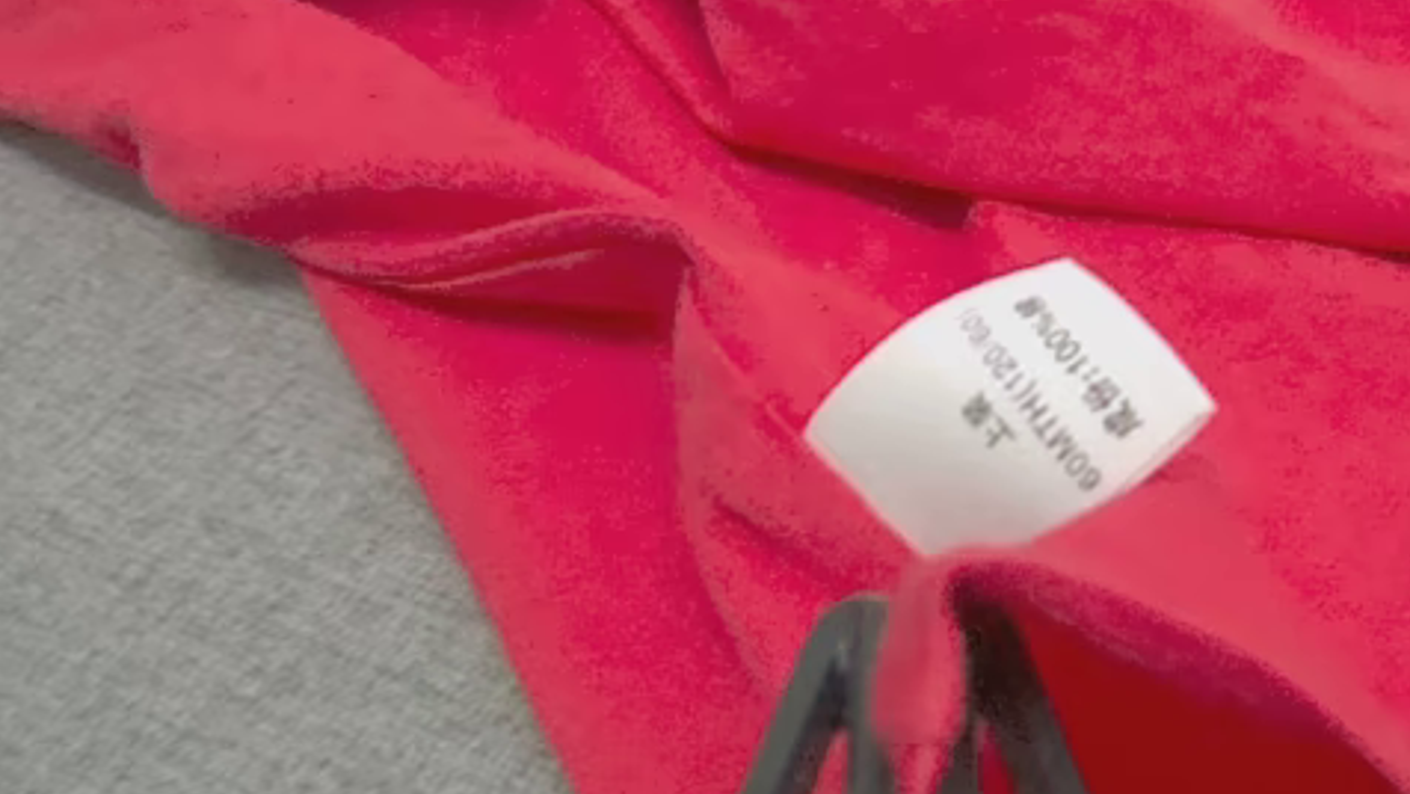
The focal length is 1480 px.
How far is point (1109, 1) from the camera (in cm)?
18.2
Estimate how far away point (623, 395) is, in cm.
16.9
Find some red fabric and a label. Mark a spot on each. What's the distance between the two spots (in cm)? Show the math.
Red fabric: pixel (724, 37), depth ≈ 19.3 cm
Label: pixel (999, 422), depth ≈ 12.7 cm
Difference in the image plane ≈ 5.8 cm
Depth difference = 19.3 - 12.7 = 6.6 cm
Straight-line distance = sqrt(difference in the image plane^2 + depth difference^2) = sqrt(5.8^2 + 6.6^2) = 8.8 cm
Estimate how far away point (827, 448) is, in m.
0.133
